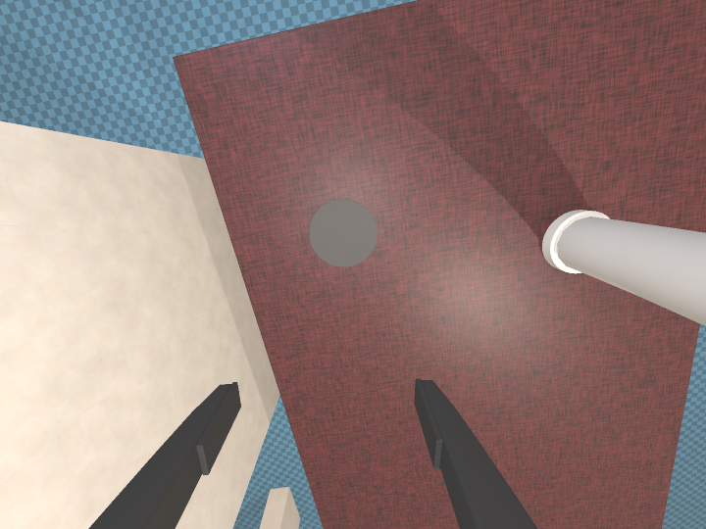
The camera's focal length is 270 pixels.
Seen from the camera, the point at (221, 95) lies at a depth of 34.6 cm.
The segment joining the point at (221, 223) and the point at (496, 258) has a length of 99.4 cm.
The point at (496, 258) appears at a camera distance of 40.4 cm.
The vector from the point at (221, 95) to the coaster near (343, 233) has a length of 23.6 cm.
